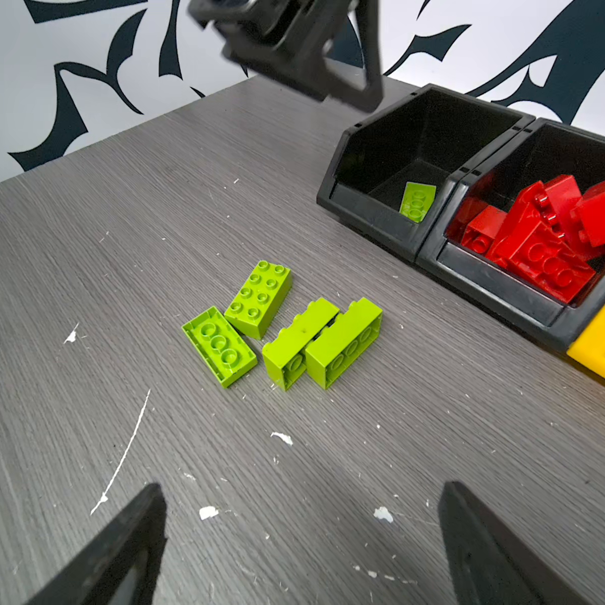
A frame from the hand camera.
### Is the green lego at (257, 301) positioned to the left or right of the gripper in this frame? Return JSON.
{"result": "left"}

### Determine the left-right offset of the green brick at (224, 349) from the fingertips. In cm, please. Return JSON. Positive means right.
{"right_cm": -6.1}

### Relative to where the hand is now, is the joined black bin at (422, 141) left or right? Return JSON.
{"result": "right"}

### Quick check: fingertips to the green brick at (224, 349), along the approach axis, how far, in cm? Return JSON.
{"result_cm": 16.1}

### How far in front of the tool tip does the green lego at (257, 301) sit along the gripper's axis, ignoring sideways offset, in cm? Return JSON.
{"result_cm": 19.2}

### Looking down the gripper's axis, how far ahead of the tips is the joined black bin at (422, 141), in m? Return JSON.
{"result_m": 0.390}

